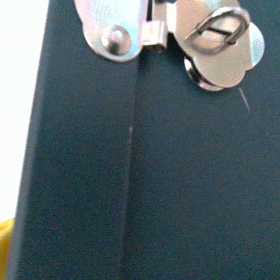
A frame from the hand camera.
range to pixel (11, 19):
352 mm
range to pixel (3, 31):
358 mm
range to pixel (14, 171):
274 mm
